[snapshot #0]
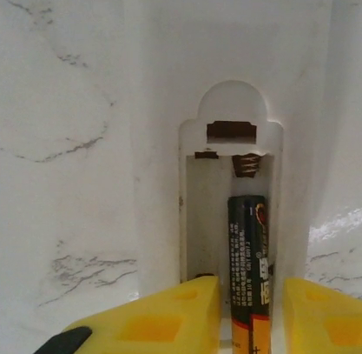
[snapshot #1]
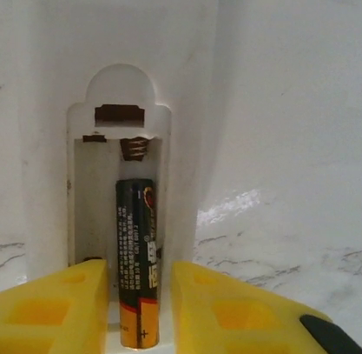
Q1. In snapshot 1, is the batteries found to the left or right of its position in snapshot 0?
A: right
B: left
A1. B

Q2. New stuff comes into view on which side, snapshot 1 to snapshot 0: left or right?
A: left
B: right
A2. A

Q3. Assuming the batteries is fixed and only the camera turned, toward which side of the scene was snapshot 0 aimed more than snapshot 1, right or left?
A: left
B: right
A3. A

